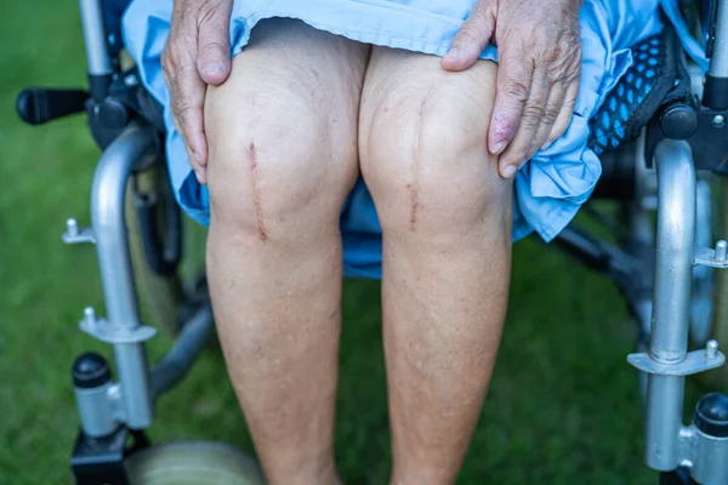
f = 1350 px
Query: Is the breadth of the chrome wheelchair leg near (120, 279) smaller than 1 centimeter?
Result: No
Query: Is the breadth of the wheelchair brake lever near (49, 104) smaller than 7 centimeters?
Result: Yes
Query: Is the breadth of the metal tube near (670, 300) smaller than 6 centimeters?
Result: Yes
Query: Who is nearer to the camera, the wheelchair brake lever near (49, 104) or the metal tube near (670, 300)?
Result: The metal tube
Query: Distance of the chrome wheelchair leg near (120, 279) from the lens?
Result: 1.140 meters
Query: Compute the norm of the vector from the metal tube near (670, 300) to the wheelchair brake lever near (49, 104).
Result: 0.576 meters
